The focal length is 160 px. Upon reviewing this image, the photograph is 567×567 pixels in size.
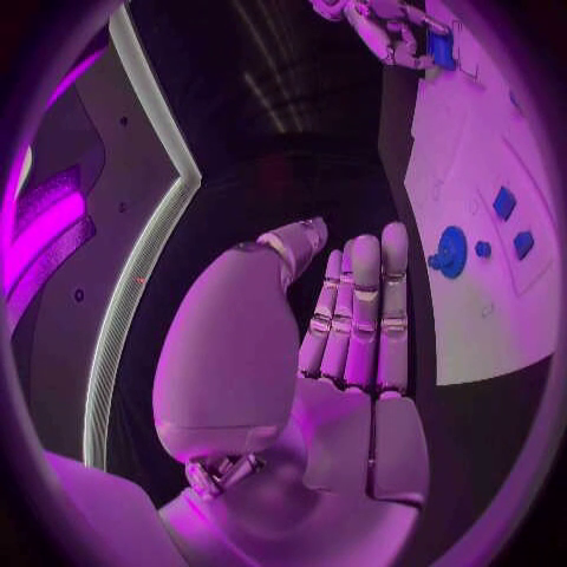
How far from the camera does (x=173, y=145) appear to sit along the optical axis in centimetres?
126.1

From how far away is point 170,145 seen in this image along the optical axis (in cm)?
123.5

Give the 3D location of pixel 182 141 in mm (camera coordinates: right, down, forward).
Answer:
(-1201, -1324, 1354)

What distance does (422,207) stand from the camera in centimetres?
25.4

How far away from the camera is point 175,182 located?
1.32m

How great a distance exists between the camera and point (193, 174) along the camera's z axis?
1440 mm

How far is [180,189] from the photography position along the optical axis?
1313mm

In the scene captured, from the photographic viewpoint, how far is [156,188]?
3.766 ft

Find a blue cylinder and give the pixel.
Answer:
(441, 49)

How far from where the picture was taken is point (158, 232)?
1.12 meters

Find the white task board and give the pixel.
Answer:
[473,332]
